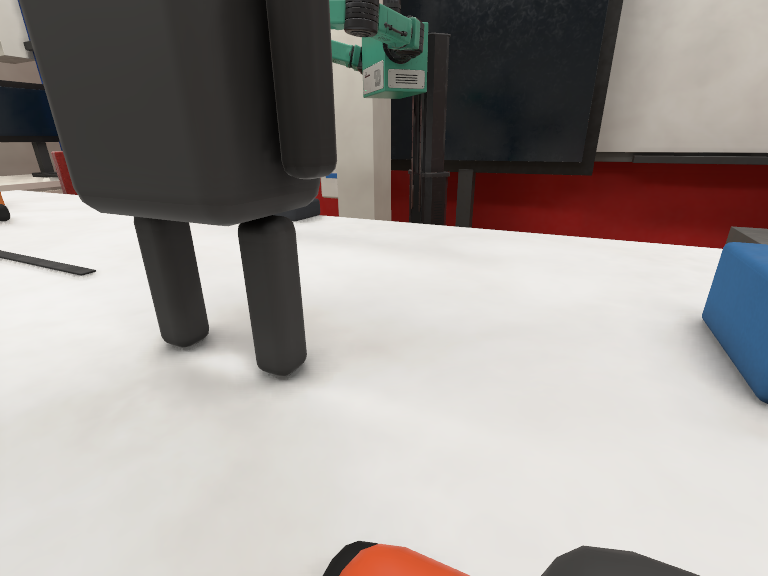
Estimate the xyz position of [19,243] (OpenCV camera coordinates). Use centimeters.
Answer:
(-97.4, -11.9, 103.3)

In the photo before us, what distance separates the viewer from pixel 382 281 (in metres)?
0.735

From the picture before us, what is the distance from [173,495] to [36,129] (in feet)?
11.678

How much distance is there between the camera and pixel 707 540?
26.0cm

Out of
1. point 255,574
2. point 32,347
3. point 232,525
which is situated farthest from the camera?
point 32,347

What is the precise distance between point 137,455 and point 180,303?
0.635ft

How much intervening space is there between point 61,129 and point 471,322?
1.695 feet

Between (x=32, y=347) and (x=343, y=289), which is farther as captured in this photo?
(x=343, y=289)

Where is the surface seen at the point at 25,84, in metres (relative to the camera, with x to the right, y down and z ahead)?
(-2.443, -1.387, 2.636)

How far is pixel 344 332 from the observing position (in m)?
0.543

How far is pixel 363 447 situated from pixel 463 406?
4.44 inches

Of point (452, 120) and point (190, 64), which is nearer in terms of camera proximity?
point (190, 64)

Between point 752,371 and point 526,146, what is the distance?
90.82 inches

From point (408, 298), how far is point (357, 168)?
1.881 metres

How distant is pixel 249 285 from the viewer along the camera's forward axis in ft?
1.318

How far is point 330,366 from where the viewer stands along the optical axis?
46.2 cm

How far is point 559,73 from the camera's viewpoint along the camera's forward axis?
223.7 centimetres

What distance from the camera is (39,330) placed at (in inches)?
21.91

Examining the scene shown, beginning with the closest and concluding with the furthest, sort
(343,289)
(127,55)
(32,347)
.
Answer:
(127,55), (32,347), (343,289)

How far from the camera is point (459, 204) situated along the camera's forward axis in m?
2.761

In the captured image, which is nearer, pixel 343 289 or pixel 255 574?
pixel 255 574

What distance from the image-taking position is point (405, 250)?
3.074ft

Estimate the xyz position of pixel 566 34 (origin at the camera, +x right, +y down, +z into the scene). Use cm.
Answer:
(102.1, -141.8, 216.4)
